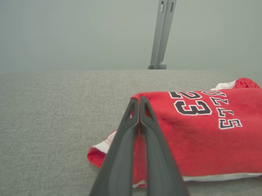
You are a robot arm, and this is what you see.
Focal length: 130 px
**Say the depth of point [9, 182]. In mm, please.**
approx. 131 mm

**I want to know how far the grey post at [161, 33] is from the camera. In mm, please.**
approx. 564 mm

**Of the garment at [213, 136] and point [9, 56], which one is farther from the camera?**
point [9, 56]

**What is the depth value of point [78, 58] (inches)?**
approx. 23.0 in

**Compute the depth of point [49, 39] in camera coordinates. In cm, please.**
approx. 51.8 cm

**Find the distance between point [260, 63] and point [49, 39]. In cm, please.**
approx. 109.8 cm

